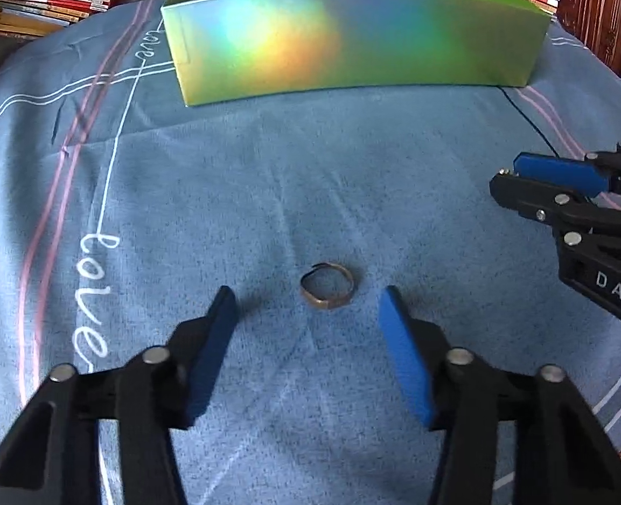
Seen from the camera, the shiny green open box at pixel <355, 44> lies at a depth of 17 cm.
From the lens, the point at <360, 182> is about 16 cm away.
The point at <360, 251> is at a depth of 14 cm.
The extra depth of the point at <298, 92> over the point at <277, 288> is 6 cm.
